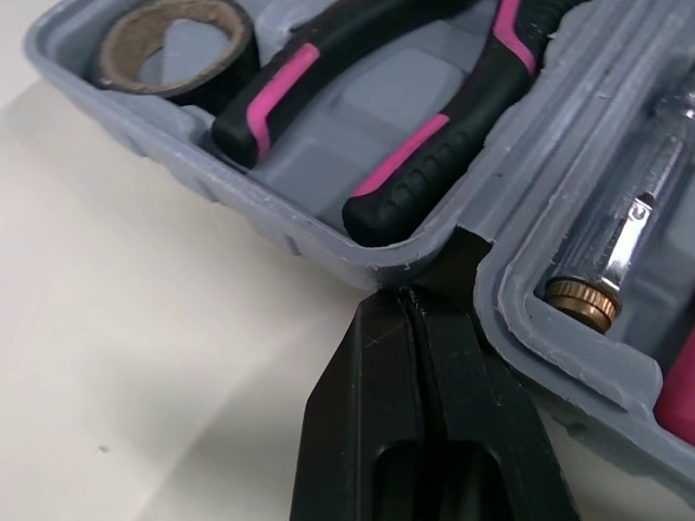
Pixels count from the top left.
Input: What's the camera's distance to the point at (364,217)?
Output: That's 3.6 inches.
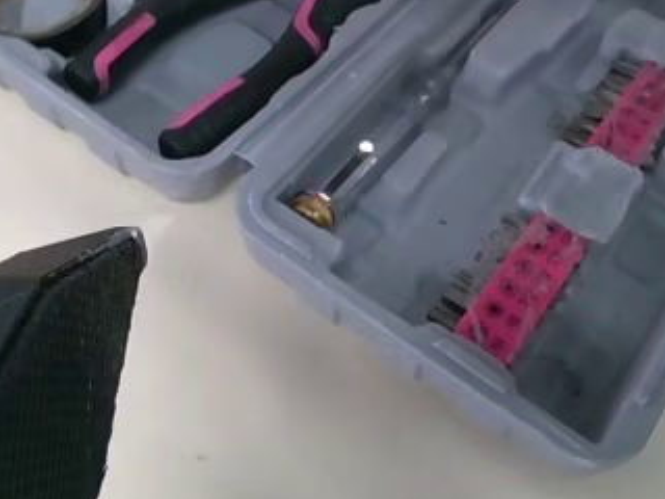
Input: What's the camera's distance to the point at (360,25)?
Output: That's 10.1 inches.
